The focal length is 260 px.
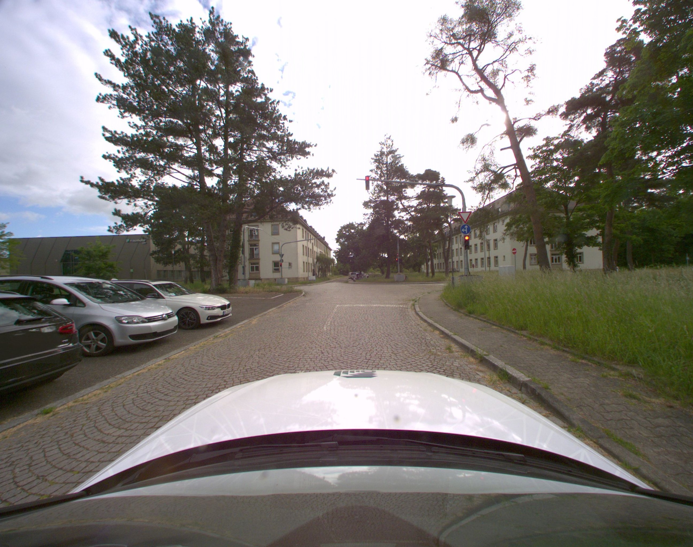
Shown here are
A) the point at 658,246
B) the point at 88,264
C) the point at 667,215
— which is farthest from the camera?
the point at 658,246

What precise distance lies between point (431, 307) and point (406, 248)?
30.0 m

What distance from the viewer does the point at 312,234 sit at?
6565 cm

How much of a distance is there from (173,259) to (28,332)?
44.2 m

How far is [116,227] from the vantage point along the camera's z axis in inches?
667

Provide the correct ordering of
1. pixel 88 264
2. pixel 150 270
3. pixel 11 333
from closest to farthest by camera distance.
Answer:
pixel 11 333, pixel 88 264, pixel 150 270

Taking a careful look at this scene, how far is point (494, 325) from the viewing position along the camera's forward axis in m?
6.51

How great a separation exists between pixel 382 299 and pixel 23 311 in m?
13.2

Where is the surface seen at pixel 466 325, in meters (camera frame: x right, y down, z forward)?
(3.03, 1.39, 6.84)

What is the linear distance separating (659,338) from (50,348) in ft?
26.8

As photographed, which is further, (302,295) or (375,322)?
(302,295)

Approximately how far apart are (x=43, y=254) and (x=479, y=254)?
296 ft

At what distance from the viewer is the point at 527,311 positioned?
563 cm

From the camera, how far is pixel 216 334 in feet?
23.8

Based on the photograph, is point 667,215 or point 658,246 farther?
point 658,246

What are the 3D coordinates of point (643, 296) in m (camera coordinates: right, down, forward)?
(4.99, 0.42, 4.43)

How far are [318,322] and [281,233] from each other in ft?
143

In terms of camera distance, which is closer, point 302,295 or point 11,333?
point 11,333

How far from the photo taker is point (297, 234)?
162 feet

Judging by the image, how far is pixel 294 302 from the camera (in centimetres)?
1559

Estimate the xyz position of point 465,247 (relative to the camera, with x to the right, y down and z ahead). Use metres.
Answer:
(30.29, -6.51, 69.16)

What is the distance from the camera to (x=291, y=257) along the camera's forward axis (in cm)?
4902

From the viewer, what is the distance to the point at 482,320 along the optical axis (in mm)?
7194
